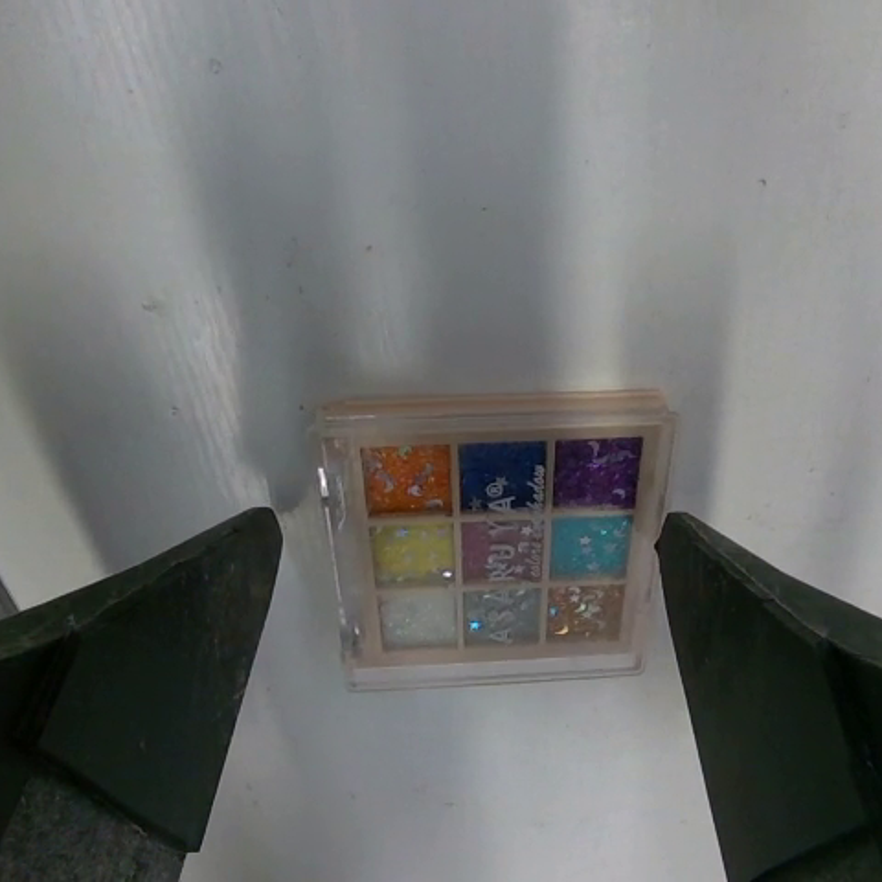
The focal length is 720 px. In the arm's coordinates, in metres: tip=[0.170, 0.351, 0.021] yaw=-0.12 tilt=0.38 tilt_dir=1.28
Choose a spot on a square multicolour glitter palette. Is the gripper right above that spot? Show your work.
Square multicolour glitter palette: at (489, 537)
Where the gripper would land: (465, 512)
Gap right in the image ≈ 0.006 m
Gap up in the image ≈ -0.007 m
Image right, in the arm's axes = (cos(yaw), sin(yaw)) = (cos(-0.12), sin(-0.12)) = (0.993, -0.120)
Image up, in the arm's axes = (-sin(yaw), cos(yaw)) = (0.120, 0.993)
Move = gap right × image right + gap up × image up = 0.006 × (0.993, -0.120) + (-0.007) × (0.120, 0.993) = (0.005, -0.008) m
Target = tip + move = (0.170, 0.351) + (0.005, -0.008) = (0.175, 0.343) m
Distance to move = √(0.005² + (-0.008)²) = 0.009 m
Lined up (within 0.02 m)? 0.009 < 0.02, so yes
